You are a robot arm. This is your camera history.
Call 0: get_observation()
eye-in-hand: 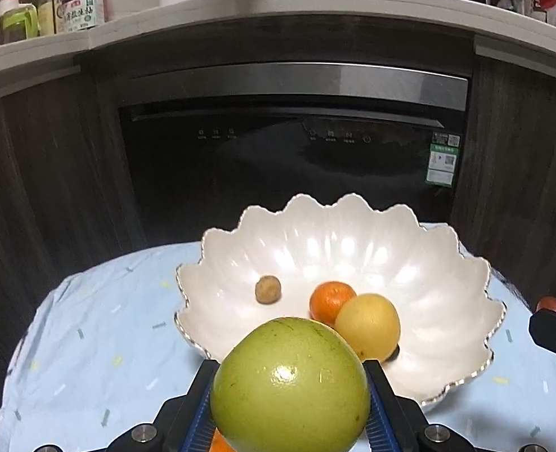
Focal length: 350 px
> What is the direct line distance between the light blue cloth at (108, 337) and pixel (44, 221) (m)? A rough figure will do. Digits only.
0.30
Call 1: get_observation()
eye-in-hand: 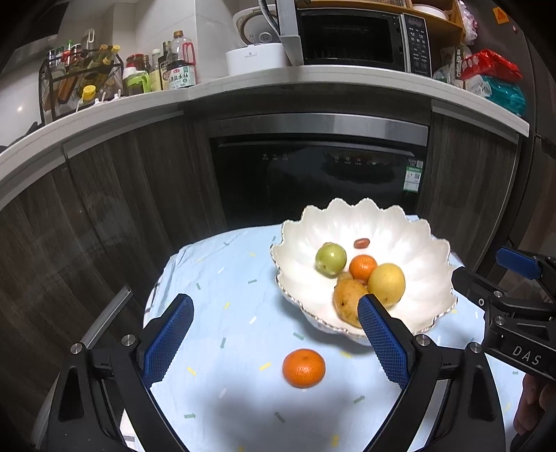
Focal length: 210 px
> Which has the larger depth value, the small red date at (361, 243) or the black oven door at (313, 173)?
black oven door
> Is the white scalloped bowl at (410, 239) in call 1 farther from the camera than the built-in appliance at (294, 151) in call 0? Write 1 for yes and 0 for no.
0
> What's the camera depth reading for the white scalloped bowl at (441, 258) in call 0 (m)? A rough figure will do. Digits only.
0.33
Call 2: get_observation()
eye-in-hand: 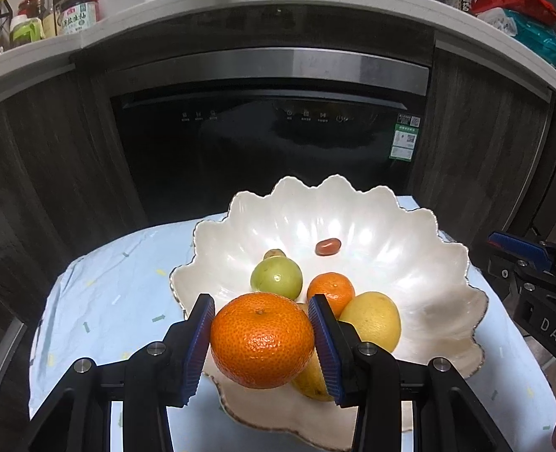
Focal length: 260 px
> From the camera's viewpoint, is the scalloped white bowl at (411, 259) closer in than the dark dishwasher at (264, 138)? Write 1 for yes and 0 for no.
1
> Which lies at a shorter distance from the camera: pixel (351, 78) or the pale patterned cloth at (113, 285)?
pale patterned cloth at (113, 285)
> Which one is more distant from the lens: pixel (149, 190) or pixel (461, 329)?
pixel (149, 190)
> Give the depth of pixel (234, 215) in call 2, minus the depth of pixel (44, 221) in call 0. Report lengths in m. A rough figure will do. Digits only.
-0.21
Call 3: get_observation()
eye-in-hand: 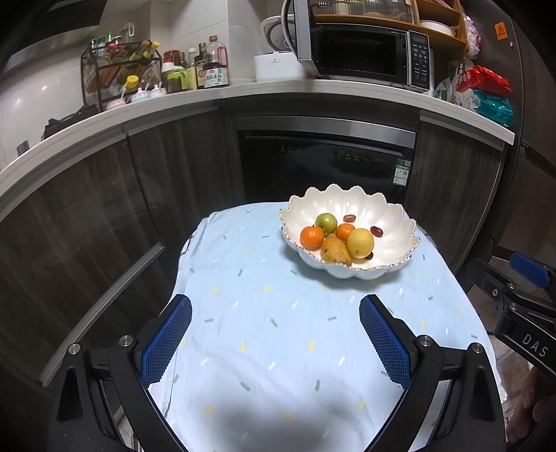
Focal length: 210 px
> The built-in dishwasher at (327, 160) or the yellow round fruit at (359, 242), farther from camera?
built-in dishwasher
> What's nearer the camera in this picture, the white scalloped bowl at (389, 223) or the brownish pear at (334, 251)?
brownish pear
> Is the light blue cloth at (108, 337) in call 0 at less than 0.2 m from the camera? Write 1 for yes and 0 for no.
0
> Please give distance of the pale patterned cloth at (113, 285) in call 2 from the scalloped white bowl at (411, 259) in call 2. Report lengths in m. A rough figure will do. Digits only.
0.35
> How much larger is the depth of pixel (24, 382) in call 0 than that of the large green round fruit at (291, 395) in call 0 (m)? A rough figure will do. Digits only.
0.17
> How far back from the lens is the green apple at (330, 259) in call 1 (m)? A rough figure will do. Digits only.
0.30
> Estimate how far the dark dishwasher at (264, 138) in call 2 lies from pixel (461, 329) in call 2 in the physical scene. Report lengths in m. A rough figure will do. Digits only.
0.40
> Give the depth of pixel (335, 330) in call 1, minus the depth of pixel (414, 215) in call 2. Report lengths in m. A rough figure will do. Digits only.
-0.07
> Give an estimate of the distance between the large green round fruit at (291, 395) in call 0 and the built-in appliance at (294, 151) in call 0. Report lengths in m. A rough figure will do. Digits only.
0.49
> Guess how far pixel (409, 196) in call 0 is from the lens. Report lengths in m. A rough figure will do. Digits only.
0.53
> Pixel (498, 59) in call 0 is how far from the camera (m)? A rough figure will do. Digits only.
0.38
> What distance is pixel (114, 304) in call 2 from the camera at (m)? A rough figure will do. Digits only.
0.24
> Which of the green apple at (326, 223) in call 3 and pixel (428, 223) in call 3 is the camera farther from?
pixel (428, 223) in call 3
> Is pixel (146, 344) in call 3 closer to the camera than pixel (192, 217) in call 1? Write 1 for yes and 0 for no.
1
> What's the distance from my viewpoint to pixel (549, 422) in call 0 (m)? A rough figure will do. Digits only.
0.19
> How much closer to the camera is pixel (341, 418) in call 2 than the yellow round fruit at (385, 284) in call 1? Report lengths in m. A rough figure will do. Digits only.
0.09
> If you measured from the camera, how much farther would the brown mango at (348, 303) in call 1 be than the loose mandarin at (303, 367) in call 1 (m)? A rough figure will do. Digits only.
0.06
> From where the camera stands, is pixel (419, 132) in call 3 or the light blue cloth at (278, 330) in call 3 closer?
light blue cloth at (278, 330) in call 3
